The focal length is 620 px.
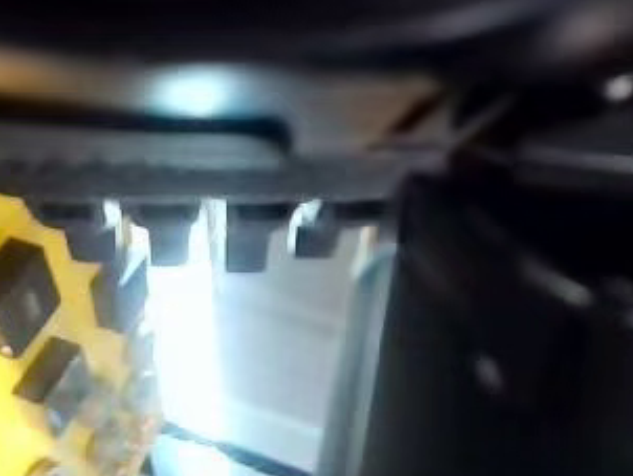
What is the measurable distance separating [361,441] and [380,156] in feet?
0.09

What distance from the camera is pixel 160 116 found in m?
0.05

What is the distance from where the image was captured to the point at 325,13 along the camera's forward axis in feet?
0.15

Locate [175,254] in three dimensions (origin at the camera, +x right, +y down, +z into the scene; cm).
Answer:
(-2.9, 0.4, 12.4)

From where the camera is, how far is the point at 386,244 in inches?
2.07

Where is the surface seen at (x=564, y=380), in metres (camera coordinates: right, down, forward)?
(0.016, 0.009, 0.042)

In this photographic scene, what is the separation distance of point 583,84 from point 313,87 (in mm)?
21

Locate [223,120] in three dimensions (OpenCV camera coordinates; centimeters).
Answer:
(-0.8, -1.0, 5.4)

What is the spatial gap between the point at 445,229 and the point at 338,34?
0.02 meters

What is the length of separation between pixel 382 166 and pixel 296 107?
0.01 m

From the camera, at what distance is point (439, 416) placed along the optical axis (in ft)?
0.15

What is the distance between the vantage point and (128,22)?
0.147 feet

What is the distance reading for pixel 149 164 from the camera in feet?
0.21

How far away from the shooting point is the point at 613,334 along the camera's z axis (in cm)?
4.1

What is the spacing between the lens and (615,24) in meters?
0.05

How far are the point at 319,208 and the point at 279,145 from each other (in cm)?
4.8

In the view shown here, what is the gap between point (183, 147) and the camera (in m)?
0.06
